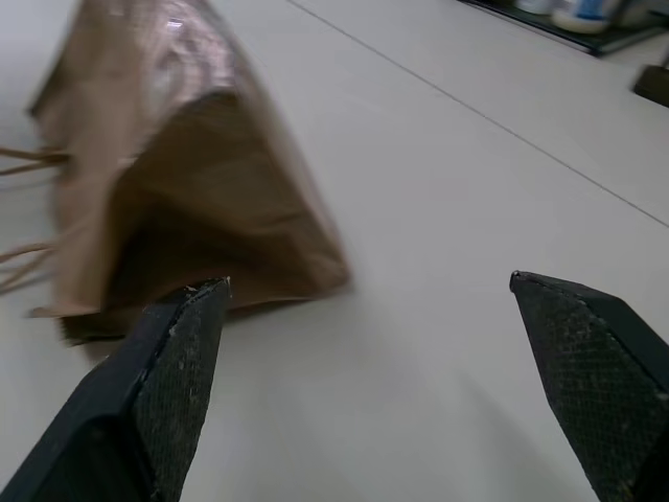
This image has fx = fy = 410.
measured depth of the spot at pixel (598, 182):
0.263 m.
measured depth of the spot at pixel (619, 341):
0.066 m.
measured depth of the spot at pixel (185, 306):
0.078 m.
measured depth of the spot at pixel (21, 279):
0.163 m.
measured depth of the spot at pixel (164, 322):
0.072 m.
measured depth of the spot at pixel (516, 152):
0.279 m.
